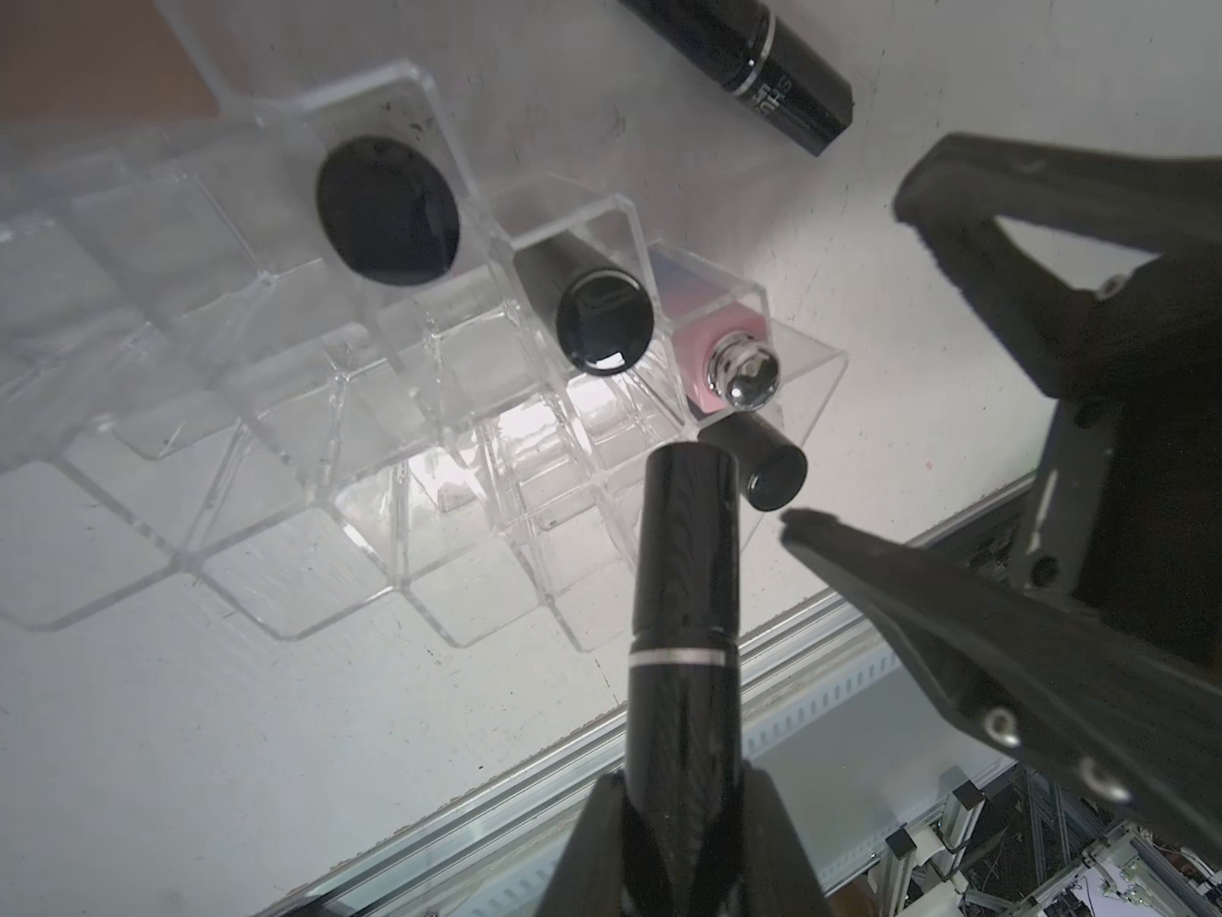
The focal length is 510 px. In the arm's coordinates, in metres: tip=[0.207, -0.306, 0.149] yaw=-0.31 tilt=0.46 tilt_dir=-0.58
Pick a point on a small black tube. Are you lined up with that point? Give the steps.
Small black tube: at (684, 759)
Going straight down, the gripper lands at: (513, 448)
Gap right in the image: about 0.000 m
Gap up in the image: about 0.015 m (as if seen from straight overhead; perspective puts the point's pixel below the landing spot)
Image right, in the arm's axes = (cos(yaw), sin(yaw)) = (cos(-0.31), sin(-0.31)) = (0.952, -0.305)
Image up, in the arm's axes = (-sin(yaw), cos(yaw)) = (0.305, 0.952)
Move = gap right * image right + gap up * image up = 0.000 * (0.952, -0.305) + 0.015 * (0.305, 0.952) = (0.005, 0.014) m
New position = tip + move = (0.207, -0.306) + (0.005, 0.014) = (0.212, -0.292) m
Distance to move = sqrt(0.005^2 + 0.014^2) = 0.015 m
Lined up (within 0.02 m)? 0.015 < 0.02, so yes
